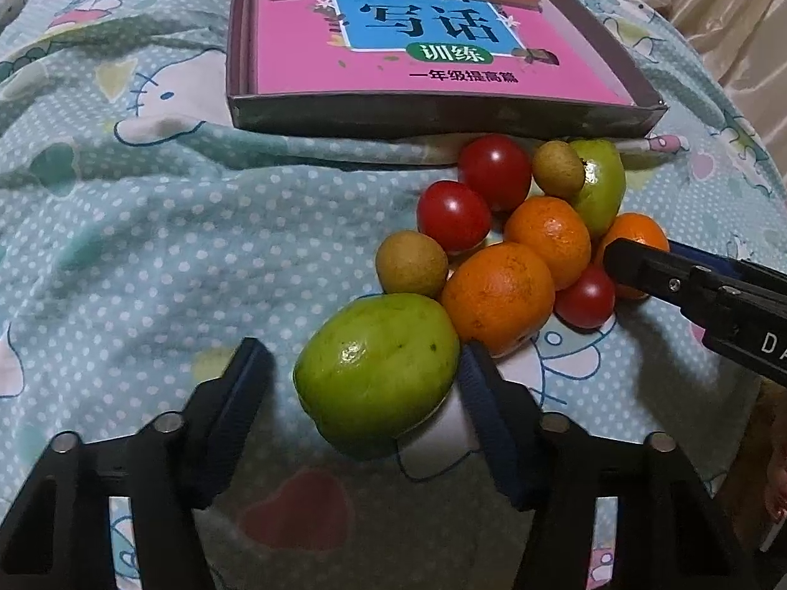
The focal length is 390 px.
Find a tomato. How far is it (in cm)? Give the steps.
Location: (452, 213)
Edge pixels: (423, 192), (483, 238)
Apparent span = √((483 − 423)² + (238 − 192)²) = 76 px
Physical span ≈ 2.7 cm
Depth = focal length × physical span ÷ apparent span = 390 × 2.7 ÷ 76 = 13.9 cm
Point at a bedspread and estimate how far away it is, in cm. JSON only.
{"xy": [88, 238], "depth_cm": 9.8}
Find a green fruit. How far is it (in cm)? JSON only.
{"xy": [379, 367], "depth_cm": 9.6}
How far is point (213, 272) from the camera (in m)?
0.112
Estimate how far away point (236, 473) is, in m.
0.099
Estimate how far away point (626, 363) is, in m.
0.135
